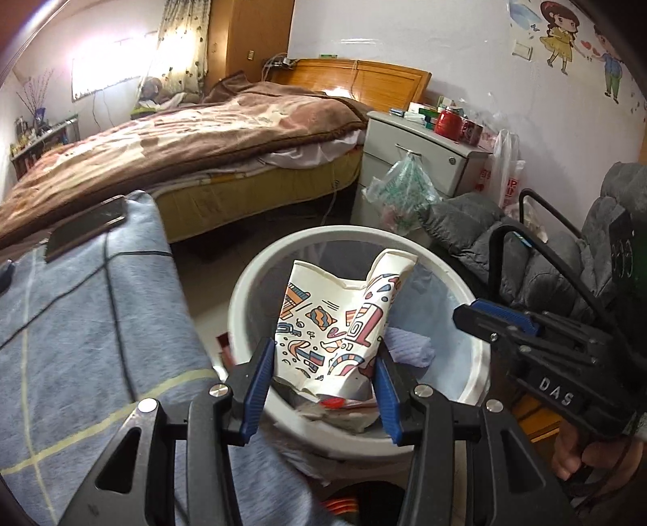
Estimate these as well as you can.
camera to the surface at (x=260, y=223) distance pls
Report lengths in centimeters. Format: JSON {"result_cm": 110.5}
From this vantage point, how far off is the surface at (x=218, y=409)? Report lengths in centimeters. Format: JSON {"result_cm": 6.8}
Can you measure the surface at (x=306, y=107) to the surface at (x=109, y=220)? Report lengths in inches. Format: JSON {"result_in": 36.6}
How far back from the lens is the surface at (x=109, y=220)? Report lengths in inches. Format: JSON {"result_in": 9.8}
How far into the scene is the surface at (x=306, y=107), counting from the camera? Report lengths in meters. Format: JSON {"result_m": 0.874}
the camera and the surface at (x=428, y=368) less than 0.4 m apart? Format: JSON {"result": true}
